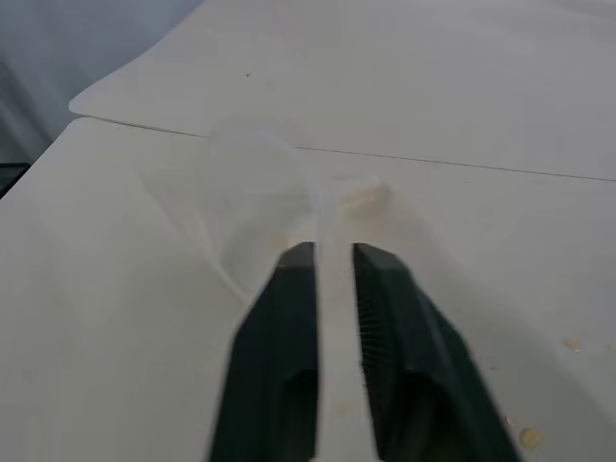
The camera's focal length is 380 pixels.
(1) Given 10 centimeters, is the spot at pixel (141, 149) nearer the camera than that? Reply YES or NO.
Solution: NO
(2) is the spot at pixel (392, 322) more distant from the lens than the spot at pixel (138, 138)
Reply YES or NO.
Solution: NO
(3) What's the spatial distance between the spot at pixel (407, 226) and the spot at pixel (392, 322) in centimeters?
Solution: 12.3 centimeters
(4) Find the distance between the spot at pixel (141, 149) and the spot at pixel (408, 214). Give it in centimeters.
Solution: 16.2 centimeters
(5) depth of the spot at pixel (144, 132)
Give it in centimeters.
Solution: 23.8 centimeters
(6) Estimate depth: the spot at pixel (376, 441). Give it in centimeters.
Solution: 6.8 centimeters
